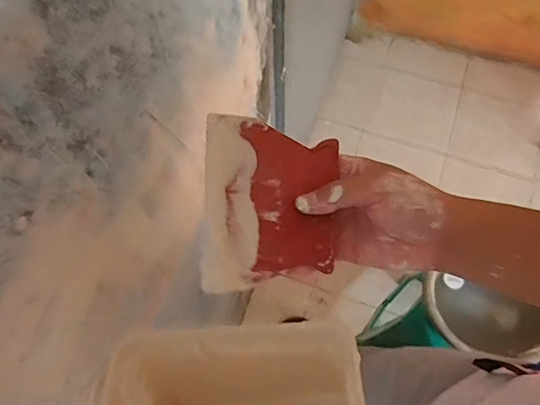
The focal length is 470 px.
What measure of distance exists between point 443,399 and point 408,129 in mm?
1263

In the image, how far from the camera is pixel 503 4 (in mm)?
1592

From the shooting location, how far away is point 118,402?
1.244 feet

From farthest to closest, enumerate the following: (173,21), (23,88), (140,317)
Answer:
(140,317) > (173,21) > (23,88)

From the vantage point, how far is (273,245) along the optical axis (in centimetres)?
35.3

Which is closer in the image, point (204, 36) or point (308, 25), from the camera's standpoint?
point (204, 36)

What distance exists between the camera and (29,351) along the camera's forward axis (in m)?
0.40

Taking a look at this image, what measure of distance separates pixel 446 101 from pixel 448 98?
0.058ft

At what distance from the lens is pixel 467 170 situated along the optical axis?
1655 millimetres

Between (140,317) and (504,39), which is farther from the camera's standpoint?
(504,39)

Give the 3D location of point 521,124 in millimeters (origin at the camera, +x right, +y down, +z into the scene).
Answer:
(896, -276, 1684)

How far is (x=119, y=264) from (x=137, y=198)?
0.250 feet

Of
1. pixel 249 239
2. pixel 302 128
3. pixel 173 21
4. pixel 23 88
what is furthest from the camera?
pixel 302 128

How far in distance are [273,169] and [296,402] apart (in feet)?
0.81

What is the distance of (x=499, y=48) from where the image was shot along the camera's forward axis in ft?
5.75

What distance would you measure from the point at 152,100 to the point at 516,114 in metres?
1.60

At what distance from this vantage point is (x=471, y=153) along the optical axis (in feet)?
5.46

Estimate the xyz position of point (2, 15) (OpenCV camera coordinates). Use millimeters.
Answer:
(-148, -104, 263)

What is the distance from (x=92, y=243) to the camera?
447mm

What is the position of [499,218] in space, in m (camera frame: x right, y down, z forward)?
(0.173, 0.012, 0.357)

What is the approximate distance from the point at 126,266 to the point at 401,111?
140.5 cm

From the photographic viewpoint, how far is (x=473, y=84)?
5.798 ft

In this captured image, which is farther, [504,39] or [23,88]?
[504,39]
